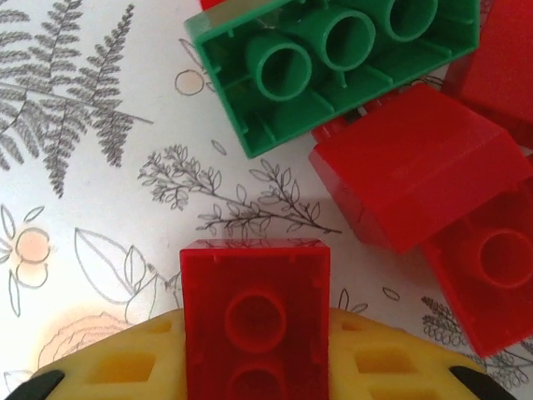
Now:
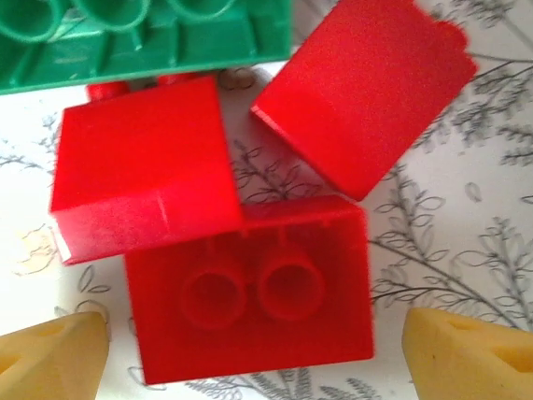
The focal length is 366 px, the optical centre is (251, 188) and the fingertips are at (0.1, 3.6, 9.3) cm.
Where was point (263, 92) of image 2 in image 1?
[464, 80]
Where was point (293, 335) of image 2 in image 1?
out of view
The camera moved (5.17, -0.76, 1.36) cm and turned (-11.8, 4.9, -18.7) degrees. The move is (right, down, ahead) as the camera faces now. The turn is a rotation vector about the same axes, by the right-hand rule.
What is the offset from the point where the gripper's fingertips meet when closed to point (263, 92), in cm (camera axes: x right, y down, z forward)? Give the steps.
In image 1: (464, 80)
Lens distortion: small
Corrected for the turn = (464, 80) rotated by (11.8, -4.9, 18.7) degrees = (472, 74)
Parallax in x = 472 - 263 = 209 px
Pixels from centre = 472 - 251 = 221 px
Depth = (focal length × move right - pixels from centre × move ahead) / parallax = (366 × 5.17 - 221 × 1.36) / 209 = (1892.22 - 300.56) / 209 = 1591.66 / 209 = 7.6 cm
Right of the camera = (x - centre x) × depth / focal length = (263 - 251) × 7.6 / 366 = 0.2 cm
Down from the camera = (y - centre y) × depth / focal length = (92 - 188) × 7.6 / 366 = -2.0 cm
Offset = (right, down, depth) - fingertips = (0.2, -2.0, 7.6) - (0.1, 3.6, 9.3) = (0.1, -5.6, -1.7) cm
Between the fingers? no
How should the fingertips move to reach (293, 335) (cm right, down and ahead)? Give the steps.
In image 1: out of view, so can't triangulate
Depth ≈ 7.3 cm
Right of the camera = (x - centre x) × depth / focal length = (293 - 251) × 7.3 / 366 = 0.8 cm
Down from the camera = (y - centre y) × depth / focal length = (335 - 188) × 7.3 / 366 = 2.9 cm
Offset = (right, down, depth) - fingertips = (0.8, 2.9, 7.3) - (0.1, 3.6, 9.3) = (0.7, -0.7, -2.0) cm
Between the fingers? maybe
